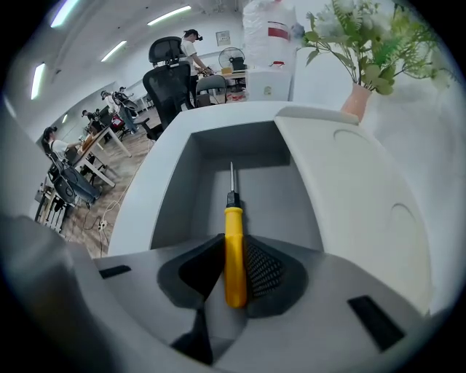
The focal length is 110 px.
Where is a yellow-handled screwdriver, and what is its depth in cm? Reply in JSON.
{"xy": [234, 240], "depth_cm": 10.2}
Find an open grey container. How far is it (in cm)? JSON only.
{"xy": [284, 207], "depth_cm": 12.3}
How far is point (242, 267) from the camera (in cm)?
9.3
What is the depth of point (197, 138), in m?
0.148
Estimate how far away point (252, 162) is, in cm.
16.3
